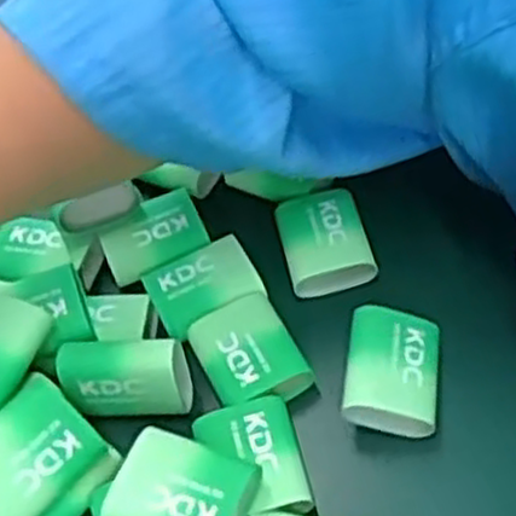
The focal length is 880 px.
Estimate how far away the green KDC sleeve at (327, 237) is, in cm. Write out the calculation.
Edges: (312, 193), (339, 291)
Actual span ≈ 4.3 cm
Span in pixels = √((339 - 312)² + (291 - 193)²) = 102 px
Distance from the camera = focal length × actual span / span in pixels = 880 × 4.3 / 102 = 37.1 cm
